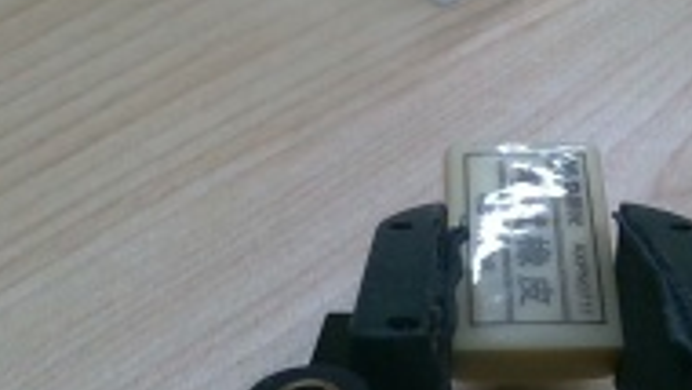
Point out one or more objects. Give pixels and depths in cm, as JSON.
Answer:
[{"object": "small cream wrapped eraser", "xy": [529, 260], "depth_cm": 9.6}]

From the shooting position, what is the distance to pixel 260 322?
0.13 metres

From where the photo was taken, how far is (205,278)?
0.14m

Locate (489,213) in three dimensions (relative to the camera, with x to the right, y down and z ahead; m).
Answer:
(0.019, 0.002, 0.103)

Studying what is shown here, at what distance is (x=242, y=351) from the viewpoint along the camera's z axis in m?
0.13

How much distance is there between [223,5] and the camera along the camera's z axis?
177mm

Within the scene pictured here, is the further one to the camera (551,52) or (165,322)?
(551,52)

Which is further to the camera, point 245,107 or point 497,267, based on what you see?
point 245,107

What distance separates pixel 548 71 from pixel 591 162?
5.1 cm

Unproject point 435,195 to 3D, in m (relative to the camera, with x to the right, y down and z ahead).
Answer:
(0.016, 0.000, 0.142)

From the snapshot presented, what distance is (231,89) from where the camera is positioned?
0.534 ft

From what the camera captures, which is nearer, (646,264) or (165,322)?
(646,264)

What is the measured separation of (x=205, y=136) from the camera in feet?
0.51

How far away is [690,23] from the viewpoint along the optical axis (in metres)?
0.16

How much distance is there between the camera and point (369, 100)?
0.514 feet

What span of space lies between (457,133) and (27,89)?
87 millimetres

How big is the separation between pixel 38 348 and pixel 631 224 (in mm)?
98

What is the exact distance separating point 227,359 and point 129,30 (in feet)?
0.26
